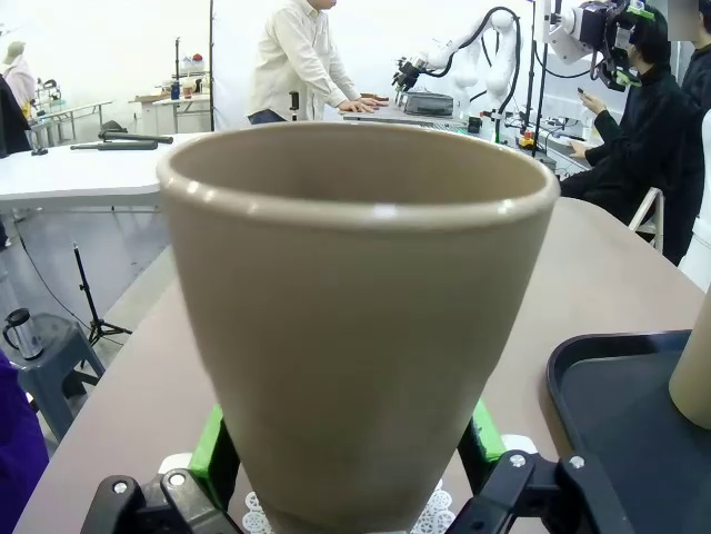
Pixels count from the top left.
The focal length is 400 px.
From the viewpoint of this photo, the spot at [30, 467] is 9.3 in away.
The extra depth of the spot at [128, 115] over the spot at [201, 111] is 27.8 in.
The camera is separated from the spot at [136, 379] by 8.9 in.
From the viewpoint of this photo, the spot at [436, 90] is 83.5 in away.
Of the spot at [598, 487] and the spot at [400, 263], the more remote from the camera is the spot at [598, 487].
